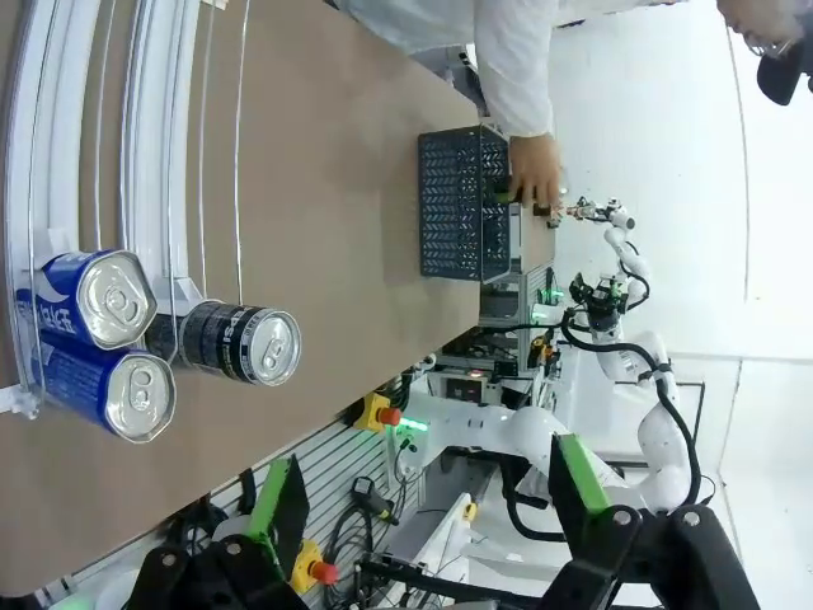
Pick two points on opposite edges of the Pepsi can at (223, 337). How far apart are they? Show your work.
Physical span ≈ 5.4 cm
Opposite edges: (218, 375), (229, 303)
Span in pixels = sqrt((229 - 218)^2 + (375 - 303)^2) = 73 px
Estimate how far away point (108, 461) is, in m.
0.327
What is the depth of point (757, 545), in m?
2.460
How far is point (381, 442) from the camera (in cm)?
108.9
